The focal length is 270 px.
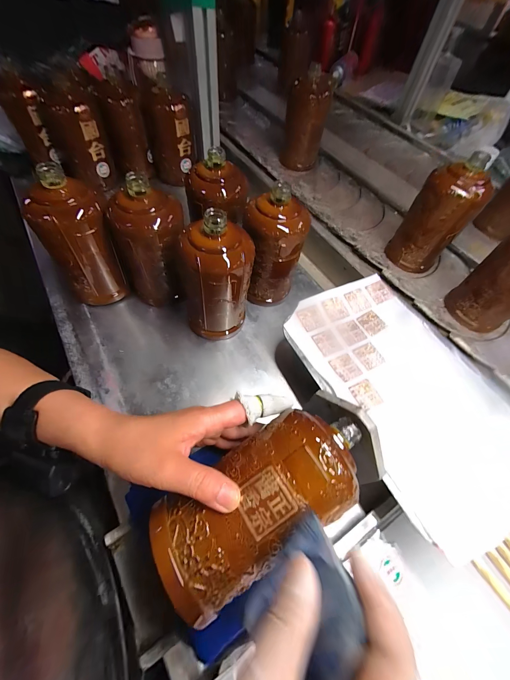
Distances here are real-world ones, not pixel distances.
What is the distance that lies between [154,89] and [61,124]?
7.15 inches

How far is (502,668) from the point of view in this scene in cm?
25.1

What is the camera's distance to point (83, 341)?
1.258 ft

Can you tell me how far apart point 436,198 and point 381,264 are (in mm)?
123

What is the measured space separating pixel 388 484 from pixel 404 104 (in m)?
1.124

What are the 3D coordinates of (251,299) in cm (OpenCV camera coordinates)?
(-0.5, -6.8, 45.2)

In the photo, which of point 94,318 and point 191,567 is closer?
point 191,567

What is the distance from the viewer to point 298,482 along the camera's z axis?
19.3 centimetres

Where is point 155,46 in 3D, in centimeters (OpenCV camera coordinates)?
(-17.7, -52.0, 47.7)

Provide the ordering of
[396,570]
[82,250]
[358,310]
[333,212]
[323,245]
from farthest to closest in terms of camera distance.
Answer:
[333,212]
[323,245]
[358,310]
[82,250]
[396,570]

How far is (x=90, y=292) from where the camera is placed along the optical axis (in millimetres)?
399

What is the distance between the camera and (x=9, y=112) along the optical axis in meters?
0.501

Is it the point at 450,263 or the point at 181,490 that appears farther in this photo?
the point at 450,263

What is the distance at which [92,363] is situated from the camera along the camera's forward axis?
0.364 meters

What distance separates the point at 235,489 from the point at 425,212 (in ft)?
1.655

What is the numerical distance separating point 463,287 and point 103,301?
1.908 feet

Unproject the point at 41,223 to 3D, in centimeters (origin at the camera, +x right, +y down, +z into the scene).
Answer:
(-24.6, -13.4, 31.1)

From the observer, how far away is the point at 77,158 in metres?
0.528

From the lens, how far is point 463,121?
2.735 ft

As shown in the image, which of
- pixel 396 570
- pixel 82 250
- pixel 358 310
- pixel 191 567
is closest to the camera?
pixel 191 567

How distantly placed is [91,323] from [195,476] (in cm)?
32.1

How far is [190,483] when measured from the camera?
0.185m

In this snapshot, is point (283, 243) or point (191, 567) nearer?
point (191, 567)
